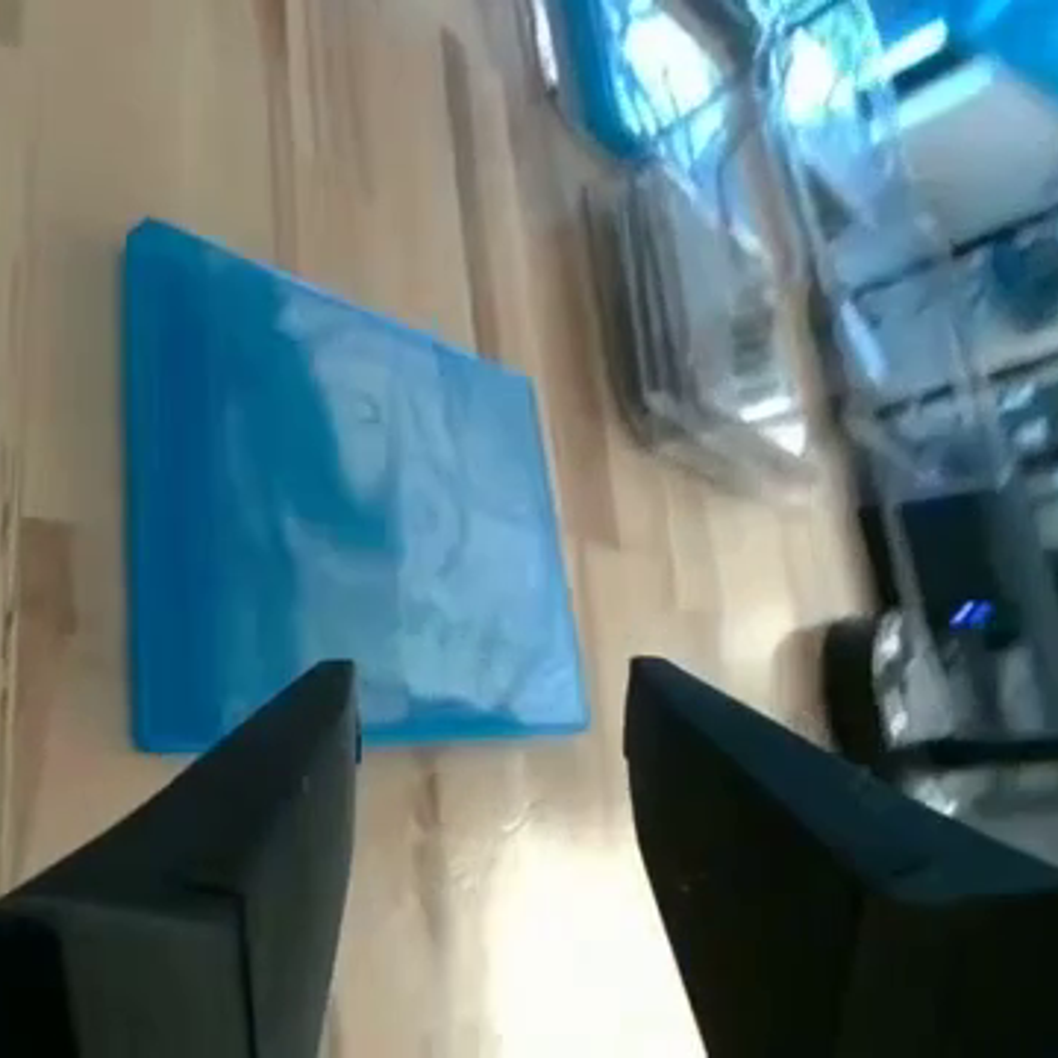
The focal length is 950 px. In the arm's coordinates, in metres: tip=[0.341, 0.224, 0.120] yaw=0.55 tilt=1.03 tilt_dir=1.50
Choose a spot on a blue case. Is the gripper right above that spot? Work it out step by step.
Blue case: pixel (336, 471)
Spot straight below the gripper: (10, 804)
Offset right in the picture: about 0.079 m
Offset up in the picture: about 0.103 m
Picture right, in the arm's axes = (cos(yaw), sin(yaw)) = (cos(0.55), sin(0.55)) = (0.853, 0.523)
Picture up, in the arm's axes = (-sin(yaw), cos(yaw)) = (-0.523, 0.853)
Move = offset right * picture right + offset up * picture up = 0.079 * (0.853, 0.523) + 0.103 * (-0.523, 0.853) = (0.014, 0.129) m
Target = tip + move = (0.341, 0.224) + (0.014, 0.129) = (0.355, 0.353) m
Length of the move = sqrt(0.014^2 + 0.129^2) = 0.130 m
Lined up (within 0.02 m)? 0.130 >= 0.02, so no
